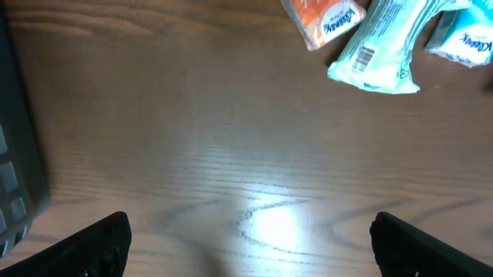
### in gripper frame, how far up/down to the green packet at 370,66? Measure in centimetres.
Move the gripper 3.3 centimetres up.

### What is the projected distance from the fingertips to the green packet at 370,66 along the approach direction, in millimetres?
That'd be 155 millimetres.

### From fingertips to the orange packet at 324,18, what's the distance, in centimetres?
Approximately 18.9 centimetres.

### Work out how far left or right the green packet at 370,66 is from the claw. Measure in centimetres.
Looks like 10.8 centimetres right.

